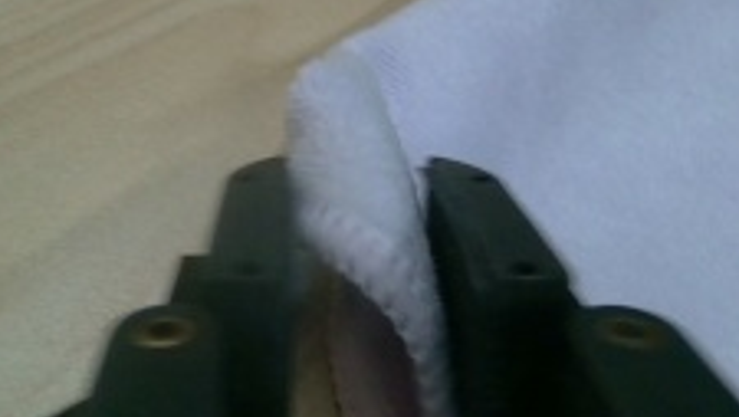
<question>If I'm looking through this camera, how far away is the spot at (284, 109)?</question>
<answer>Approximately 12.3 cm</answer>
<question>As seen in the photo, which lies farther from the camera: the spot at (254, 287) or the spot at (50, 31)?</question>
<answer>The spot at (50, 31)</answer>
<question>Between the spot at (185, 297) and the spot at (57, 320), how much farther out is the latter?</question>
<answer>Approximately 2.1 cm</answer>
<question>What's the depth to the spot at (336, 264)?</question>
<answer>Approximately 9.1 cm</answer>
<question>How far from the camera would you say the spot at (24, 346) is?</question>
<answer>Approximately 9.6 cm</answer>
